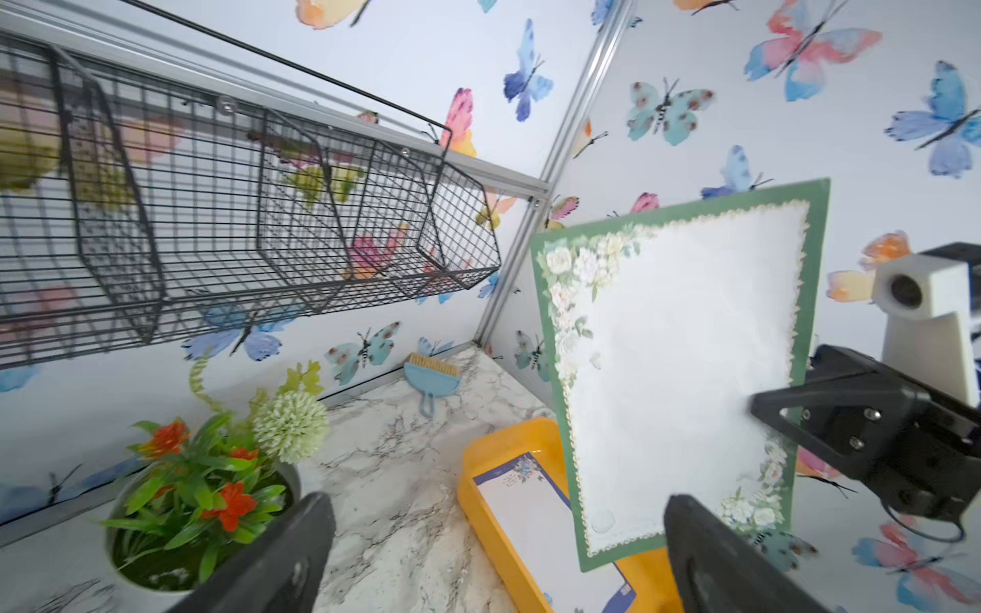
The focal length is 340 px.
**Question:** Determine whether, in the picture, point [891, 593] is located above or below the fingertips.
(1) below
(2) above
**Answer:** (1)

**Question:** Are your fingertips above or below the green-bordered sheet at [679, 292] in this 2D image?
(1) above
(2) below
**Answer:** (2)

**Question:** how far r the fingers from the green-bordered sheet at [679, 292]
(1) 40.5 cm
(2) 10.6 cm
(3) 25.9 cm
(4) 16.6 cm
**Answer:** (4)

